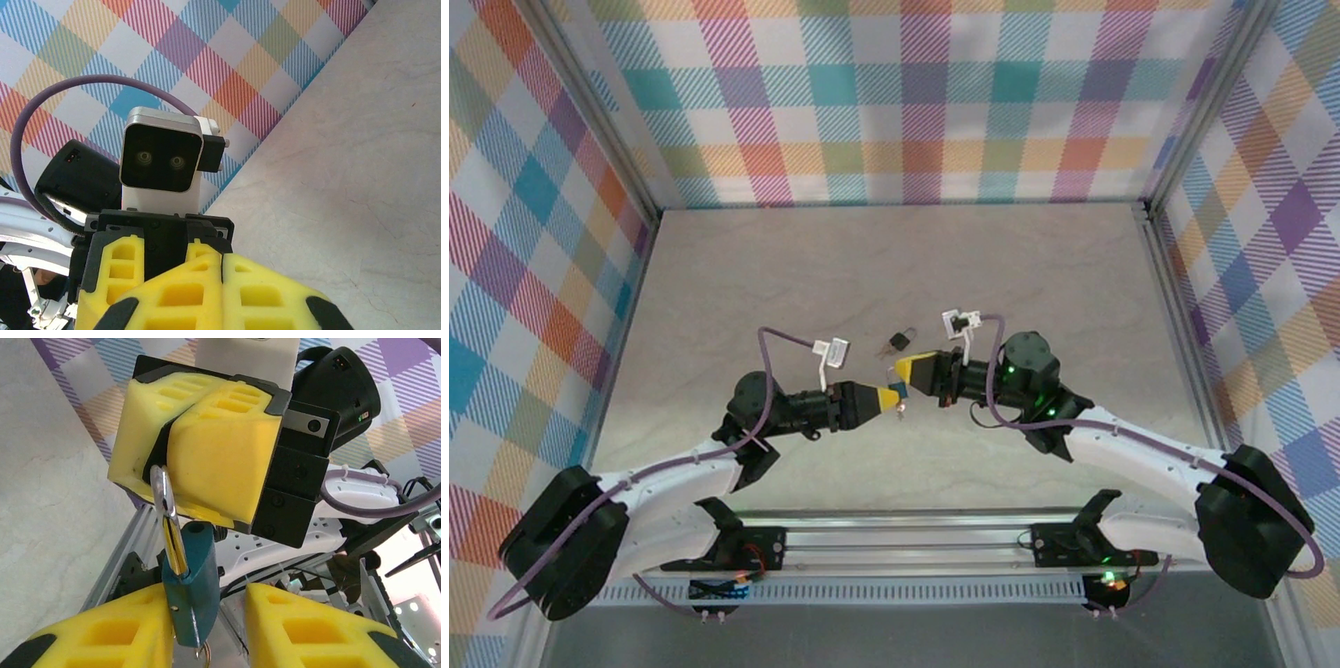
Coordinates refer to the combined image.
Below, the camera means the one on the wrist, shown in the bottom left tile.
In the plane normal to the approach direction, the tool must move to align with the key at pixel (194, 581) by 0.004 m to the left and 0.015 m up.
